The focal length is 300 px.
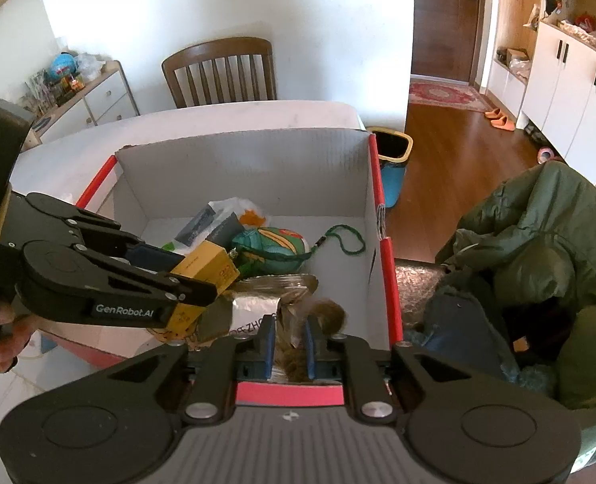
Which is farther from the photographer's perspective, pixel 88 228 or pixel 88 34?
pixel 88 34

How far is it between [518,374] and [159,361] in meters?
0.460

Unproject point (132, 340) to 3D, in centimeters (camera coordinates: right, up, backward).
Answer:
(-16.4, -9.7, -25.2)

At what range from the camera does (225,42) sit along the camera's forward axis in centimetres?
91.4

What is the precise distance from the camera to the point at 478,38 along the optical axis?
6.220 ft

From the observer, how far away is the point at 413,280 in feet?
1.994

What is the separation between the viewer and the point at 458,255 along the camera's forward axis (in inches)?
23.55

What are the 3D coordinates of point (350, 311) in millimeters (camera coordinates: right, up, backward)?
(47, -61, -257)

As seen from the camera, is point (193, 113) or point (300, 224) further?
point (193, 113)

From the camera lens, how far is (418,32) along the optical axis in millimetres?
2006

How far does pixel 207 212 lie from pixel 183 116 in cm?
38.2

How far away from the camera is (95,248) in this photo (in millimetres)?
175

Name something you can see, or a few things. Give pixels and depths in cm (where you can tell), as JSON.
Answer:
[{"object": "green padded jacket", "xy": [532, 240], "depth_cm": 40.8}, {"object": "brown fuzzy cord", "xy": [328, 309]}, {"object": "carton", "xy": [209, 271], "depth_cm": 21.8}, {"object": "wooden chair", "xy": [220, 72], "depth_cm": 103.6}, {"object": "yellow-rimmed blue bin", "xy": [392, 164], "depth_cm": 112.3}]

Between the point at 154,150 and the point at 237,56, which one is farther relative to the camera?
the point at 237,56

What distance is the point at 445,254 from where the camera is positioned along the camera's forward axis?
0.750m

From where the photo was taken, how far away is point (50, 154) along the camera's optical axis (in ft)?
1.913

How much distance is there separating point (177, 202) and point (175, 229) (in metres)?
0.033

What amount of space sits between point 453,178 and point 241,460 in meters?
1.736
